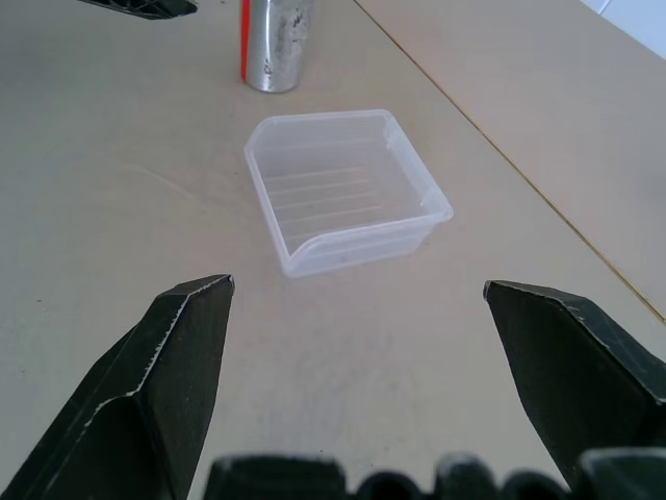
| shallower of the spot at pixel [532, 178] and the spot at pixel [343, 367] | the spot at pixel [343, 367] |
| distance the spot at pixel [184, 179] to the spot at pixel [401, 424] | 211 mm |
| measured distance the spot at pixel [343, 367] to the spot at pixel [579, 300] | 172 mm |
| estimated depth of the spot at pixel [276, 308] | 245 mm |
| dist the spot at pixel [276, 308] to the spot at pixel [532, 178] | 266 mm |
| shallower of the spot at pixel [579, 300] and the spot at pixel [401, 424] | the spot at pixel [579, 300] |
